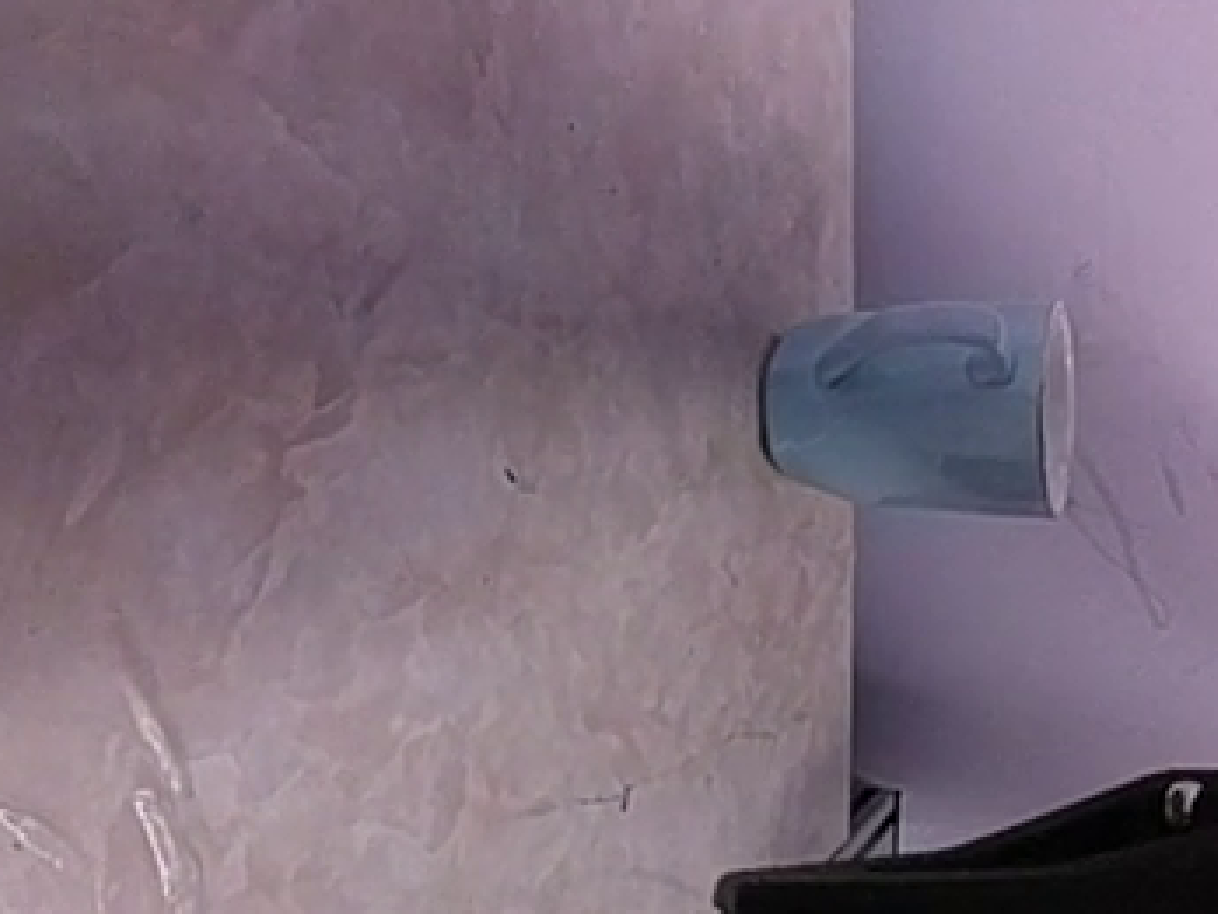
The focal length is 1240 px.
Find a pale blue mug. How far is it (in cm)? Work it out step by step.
Position in the image: (911, 407)
Edge pixels: (914, 504), (923, 304)
Apparent size = sqrt((923 - 914)^2 + (504 - 304)^2) = 200 px
True size ≈ 7.4 cm
Depth = focal length * true size / apparent size = 1240 * 7.4 / 200 = 45.9 cm
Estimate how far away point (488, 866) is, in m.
0.315
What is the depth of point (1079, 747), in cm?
65.7
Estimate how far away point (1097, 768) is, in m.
0.656
